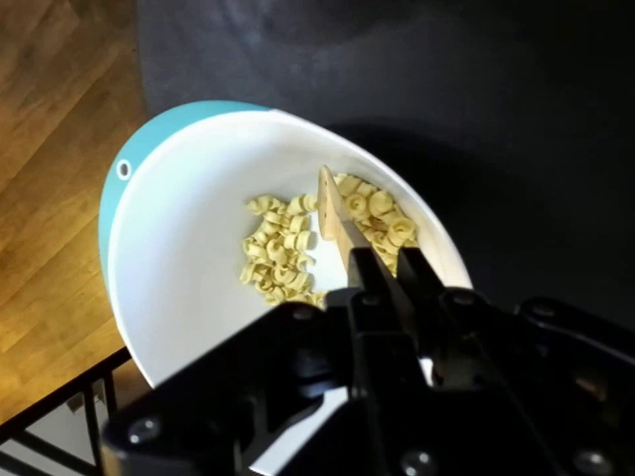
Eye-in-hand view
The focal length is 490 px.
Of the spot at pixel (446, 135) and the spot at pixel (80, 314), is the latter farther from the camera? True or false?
true
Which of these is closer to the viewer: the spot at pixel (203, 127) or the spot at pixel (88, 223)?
the spot at pixel (203, 127)
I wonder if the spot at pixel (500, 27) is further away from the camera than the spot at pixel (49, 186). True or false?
false
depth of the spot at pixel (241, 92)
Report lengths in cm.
approximately 50.1 cm
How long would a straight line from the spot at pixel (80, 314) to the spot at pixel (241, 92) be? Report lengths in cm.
approximately 167.7 cm
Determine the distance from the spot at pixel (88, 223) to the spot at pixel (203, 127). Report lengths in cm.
approximately 160.2 cm
